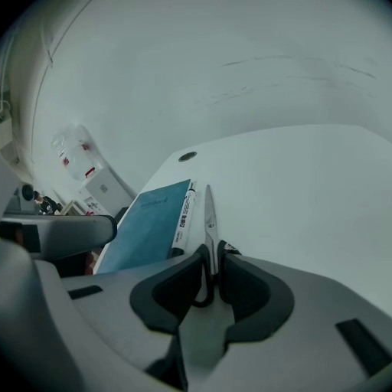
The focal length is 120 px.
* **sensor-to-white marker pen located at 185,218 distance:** 160 mm
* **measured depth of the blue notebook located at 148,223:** 185 mm
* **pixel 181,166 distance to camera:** 344 mm
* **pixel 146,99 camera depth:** 532 mm
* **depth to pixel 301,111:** 370 mm
